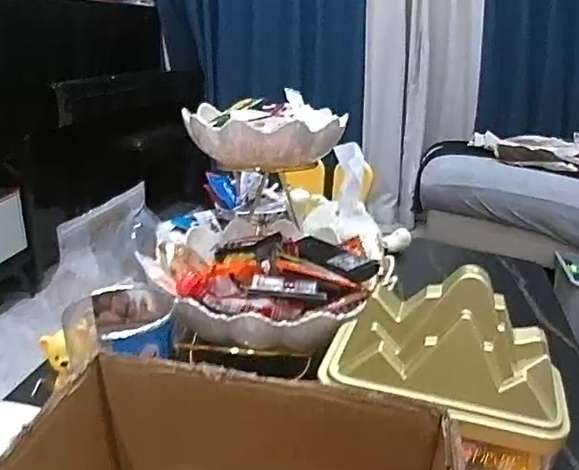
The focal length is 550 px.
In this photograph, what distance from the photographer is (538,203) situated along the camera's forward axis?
1768 millimetres

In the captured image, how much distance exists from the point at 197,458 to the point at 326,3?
2.522 m

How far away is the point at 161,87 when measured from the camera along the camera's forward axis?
7.671ft

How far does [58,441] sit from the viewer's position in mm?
292

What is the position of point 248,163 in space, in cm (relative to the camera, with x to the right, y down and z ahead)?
(-4.5, -8.4, 62.9)

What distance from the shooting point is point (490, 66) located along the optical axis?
2.470 m

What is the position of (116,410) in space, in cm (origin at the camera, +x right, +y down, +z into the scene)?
(-12.0, 11.8, 35.0)

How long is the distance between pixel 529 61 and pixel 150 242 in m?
2.356

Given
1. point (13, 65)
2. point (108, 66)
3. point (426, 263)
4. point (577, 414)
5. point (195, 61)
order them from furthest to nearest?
point (195, 61) > point (108, 66) > point (13, 65) > point (426, 263) > point (577, 414)

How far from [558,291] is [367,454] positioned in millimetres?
1584

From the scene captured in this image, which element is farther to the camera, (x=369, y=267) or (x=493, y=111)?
(x=493, y=111)

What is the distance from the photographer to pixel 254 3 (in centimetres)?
255.3

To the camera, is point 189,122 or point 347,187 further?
point 347,187

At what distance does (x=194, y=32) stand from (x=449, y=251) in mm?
2117

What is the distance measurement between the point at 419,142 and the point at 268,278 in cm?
216.4

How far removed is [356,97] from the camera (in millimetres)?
2601

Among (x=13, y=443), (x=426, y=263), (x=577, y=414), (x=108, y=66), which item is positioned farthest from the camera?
(x=108, y=66)

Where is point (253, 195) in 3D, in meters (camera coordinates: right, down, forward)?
(-0.066, -0.076, 1.030)

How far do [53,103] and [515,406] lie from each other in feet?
5.392

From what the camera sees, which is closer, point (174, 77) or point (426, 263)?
point (426, 263)

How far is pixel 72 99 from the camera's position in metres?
1.696

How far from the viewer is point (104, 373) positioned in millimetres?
343

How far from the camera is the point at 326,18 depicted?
8.259 ft
